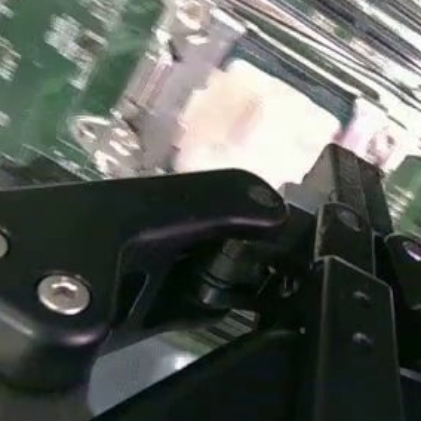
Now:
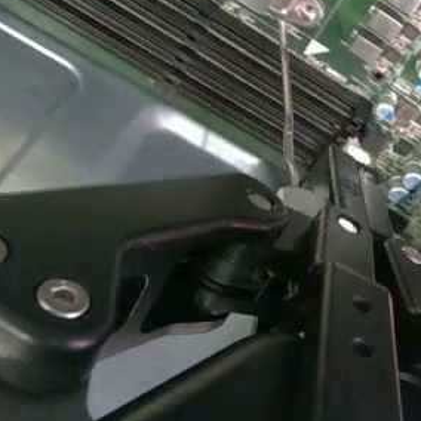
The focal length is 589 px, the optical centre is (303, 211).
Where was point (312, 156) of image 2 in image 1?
hidden
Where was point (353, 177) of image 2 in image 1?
on the gripper
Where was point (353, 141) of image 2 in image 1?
hidden
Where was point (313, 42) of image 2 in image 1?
hidden
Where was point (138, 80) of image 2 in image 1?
hidden
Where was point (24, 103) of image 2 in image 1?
hidden
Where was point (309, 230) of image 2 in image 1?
on the gripper
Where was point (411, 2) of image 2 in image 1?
out of view
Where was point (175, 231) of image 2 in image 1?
on the gripper
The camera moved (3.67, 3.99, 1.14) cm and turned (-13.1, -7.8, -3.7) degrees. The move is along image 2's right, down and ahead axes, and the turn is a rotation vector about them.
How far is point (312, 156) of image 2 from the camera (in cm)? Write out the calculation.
Match in image 1: hidden, so can't triangulate
Depth by eye ≈ 23.1 cm
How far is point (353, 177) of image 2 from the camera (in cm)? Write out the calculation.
Match in image 1: it moves with the camera, so can't triangulate
Depth by eye ≈ 14.7 cm
